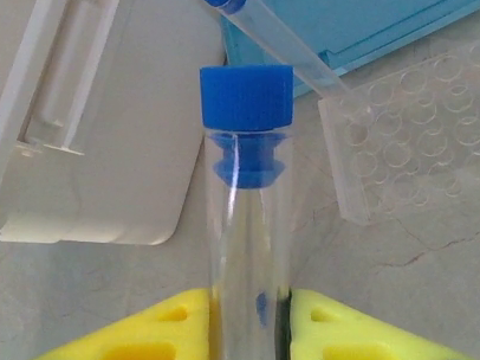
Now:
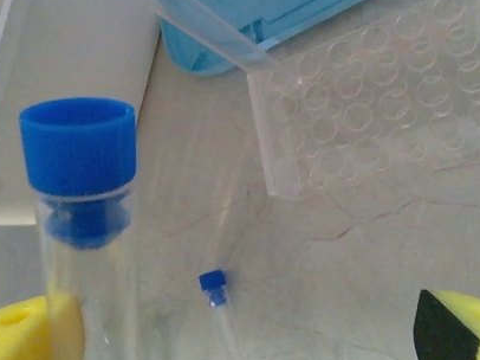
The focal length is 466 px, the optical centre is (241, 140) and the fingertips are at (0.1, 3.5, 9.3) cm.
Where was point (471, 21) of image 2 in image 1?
out of view
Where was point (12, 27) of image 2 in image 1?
[109, 51]
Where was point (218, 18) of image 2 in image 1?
[299, 41]
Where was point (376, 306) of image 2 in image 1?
[451, 334]
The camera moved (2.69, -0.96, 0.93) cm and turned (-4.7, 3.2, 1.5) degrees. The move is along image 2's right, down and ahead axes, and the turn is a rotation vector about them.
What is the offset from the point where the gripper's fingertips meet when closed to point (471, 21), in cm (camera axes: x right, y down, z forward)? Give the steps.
Match in image 1: out of view, so can't triangulate
Depth by eye ≈ 24.8 cm
Right of the camera = (x - centre x) · depth / focal length = (471 - 241) · 24.8 / 466 = 12.2 cm
Down from the camera = (y - centre y) · depth / focal length = (21 - 140) · 24.8 / 466 = -6.3 cm
From the fingertips = (right, down, depth) - fingertips = (12.2, -6.3, 24.8) - (0.1, 3.5, 9.3) = (12.1, -9.8, 15.5) cm
Is that point where the fingertips would close? no
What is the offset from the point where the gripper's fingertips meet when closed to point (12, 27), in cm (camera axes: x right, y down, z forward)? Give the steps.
Match in image 1: (109, 51)
Lens distortion: small
Corrected for the turn = (109, 51) rotated by (4.7, -3.2, -1.5) degrees = (75, 13)
Parallax in x = 75 - 12 = 63 px
Pixels from centre = 75 - 241 = -166 px
Depth = (focal length · move right - pixels from centre · move ahead) / parallax = (466 · 2.69 - (-166) · 0.93) / 63 = (1253.54 - (-154.38)) / 63 = 1407.92 / 63 = 22.3 cm
Right of the camera = (x - centre x) · depth / focal length = (12 - 241) · 22.3 / 466 = -11.0 cm
Down from the camera = (y - centre y) · depth / focal length = (27 - 140) · 22.3 / 466 = -5.4 cm
From the fingertips = (right, down, depth) - fingertips = (-11.0, -5.4, 22.3) - (0.1, 3.5, 9.3) = (-11.1, -8.9, 13.0) cm
Is that point where the fingertips would close? no
